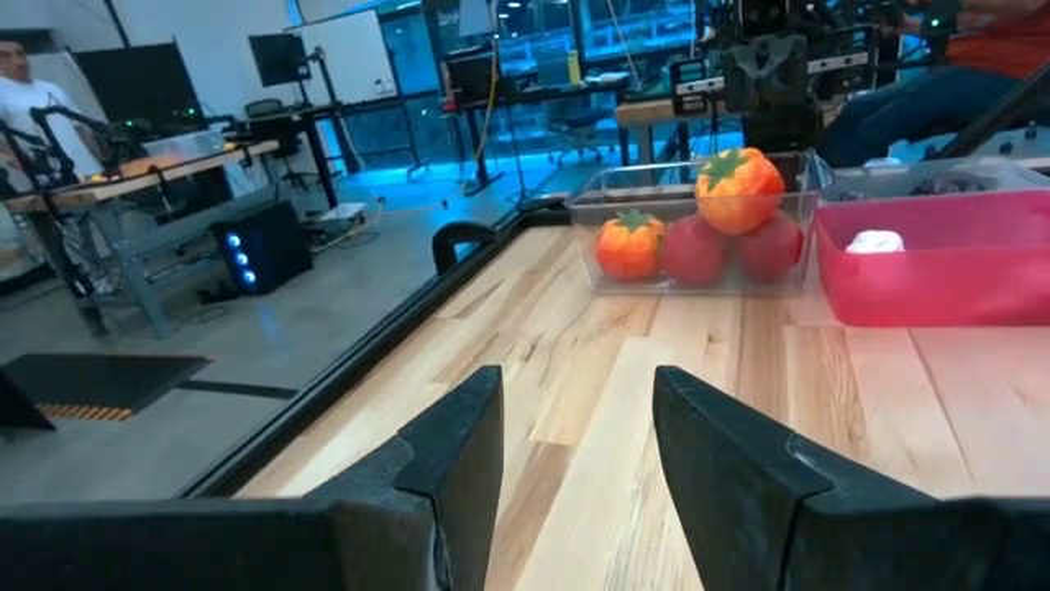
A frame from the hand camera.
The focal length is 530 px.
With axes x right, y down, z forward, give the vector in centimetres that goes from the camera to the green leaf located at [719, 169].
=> [17.0, -11.8, 47.7]
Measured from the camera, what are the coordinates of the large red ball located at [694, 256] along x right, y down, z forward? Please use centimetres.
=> [15.7, -4.3, 50.7]
